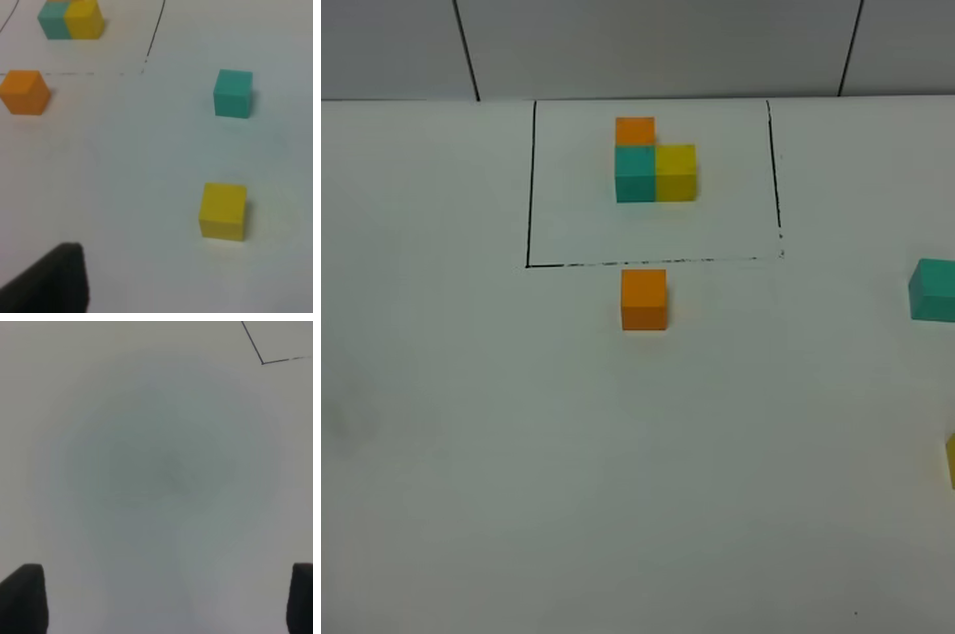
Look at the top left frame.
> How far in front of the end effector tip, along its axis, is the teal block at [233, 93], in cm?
Around 30.2 cm forward.
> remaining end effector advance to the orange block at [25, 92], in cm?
33.1 cm forward.
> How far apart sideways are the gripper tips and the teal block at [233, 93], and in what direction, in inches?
Should be 0.9 in to the right.
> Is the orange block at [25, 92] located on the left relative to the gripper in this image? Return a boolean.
True
